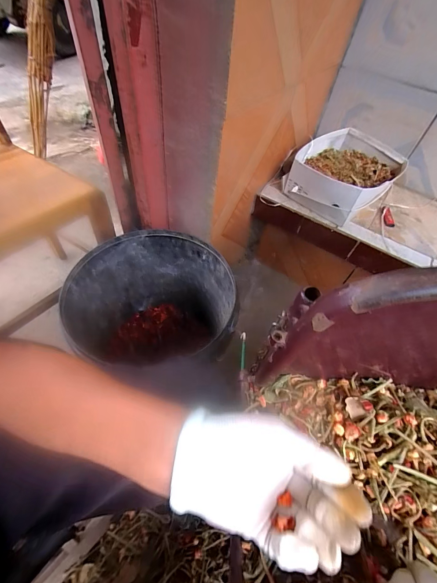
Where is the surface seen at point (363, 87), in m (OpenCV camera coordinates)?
(0.423, -0.598, 0.782)

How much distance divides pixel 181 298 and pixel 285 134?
21.27 inches

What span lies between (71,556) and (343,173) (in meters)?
1.062

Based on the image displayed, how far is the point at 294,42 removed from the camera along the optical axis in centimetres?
55.2

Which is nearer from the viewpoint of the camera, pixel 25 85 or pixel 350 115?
pixel 350 115

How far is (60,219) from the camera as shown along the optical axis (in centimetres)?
55.2

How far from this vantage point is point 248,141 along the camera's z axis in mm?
589

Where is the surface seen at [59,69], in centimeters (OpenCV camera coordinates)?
(-119.9, -166.7, 194.4)

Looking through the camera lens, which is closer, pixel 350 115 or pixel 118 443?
pixel 118 443

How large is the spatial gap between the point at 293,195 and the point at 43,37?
43.56 inches

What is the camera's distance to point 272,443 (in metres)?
0.212

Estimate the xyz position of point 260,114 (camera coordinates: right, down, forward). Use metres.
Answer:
(0.088, -0.374, 0.559)

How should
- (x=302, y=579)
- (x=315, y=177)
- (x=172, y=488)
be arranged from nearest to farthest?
(x=172, y=488) < (x=302, y=579) < (x=315, y=177)

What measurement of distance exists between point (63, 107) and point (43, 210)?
195.3cm

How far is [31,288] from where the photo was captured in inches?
37.56

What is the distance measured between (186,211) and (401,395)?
561 millimetres

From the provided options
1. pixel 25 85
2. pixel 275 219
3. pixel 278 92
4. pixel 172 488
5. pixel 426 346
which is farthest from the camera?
pixel 25 85

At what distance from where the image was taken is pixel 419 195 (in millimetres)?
882

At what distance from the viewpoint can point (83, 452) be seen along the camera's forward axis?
0.234m

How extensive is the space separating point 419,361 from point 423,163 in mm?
776

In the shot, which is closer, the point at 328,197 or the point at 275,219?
the point at 328,197

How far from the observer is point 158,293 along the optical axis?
0.717 m

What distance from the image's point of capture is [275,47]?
0.495m
